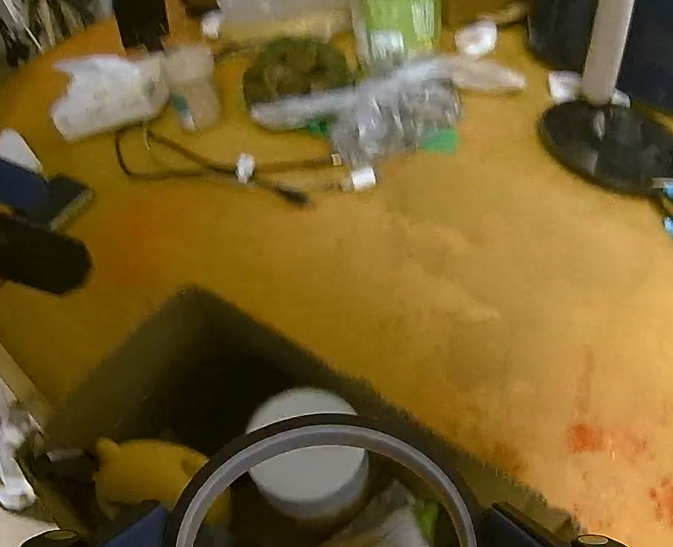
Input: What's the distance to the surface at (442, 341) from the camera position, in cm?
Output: 26.6 centimeters
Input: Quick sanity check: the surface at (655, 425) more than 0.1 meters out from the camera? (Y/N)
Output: Y
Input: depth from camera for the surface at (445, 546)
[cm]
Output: 19.2 centimeters
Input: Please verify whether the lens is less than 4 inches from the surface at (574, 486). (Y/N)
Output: N
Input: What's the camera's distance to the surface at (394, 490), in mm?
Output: 214 millimeters
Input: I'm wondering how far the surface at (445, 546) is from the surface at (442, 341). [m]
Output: 0.102 meters
